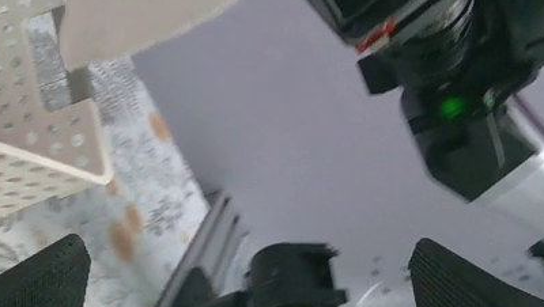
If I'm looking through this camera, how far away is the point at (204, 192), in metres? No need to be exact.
0.84 metres.
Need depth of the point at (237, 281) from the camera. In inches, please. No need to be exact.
29 inches.
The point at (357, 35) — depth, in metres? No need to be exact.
0.25 metres.
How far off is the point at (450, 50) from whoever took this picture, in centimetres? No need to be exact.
32 centimetres.
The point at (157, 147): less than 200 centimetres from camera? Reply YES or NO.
YES.
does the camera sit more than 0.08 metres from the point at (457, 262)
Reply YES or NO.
YES.
